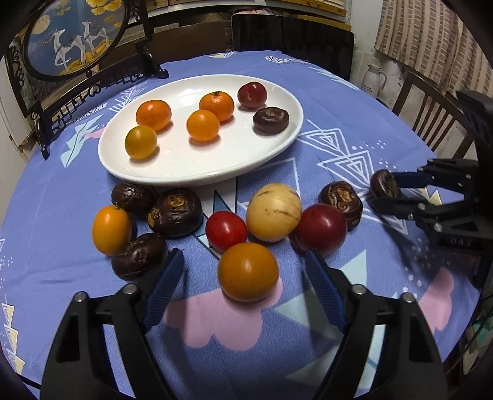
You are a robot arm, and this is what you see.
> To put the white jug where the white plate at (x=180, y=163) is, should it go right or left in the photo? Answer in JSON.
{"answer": "left"}
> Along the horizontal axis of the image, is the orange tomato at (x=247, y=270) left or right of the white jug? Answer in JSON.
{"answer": "left"}
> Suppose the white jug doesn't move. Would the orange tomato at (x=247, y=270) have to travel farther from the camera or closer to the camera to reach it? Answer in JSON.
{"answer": "farther"}
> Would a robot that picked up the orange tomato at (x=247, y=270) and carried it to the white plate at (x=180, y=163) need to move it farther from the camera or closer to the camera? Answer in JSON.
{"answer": "farther"}
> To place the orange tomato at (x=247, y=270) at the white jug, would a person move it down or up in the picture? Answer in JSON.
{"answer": "up"}
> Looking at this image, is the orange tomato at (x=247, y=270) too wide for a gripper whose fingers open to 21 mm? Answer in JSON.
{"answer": true}
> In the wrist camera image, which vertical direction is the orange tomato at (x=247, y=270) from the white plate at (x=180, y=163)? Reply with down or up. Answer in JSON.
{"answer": "down"}
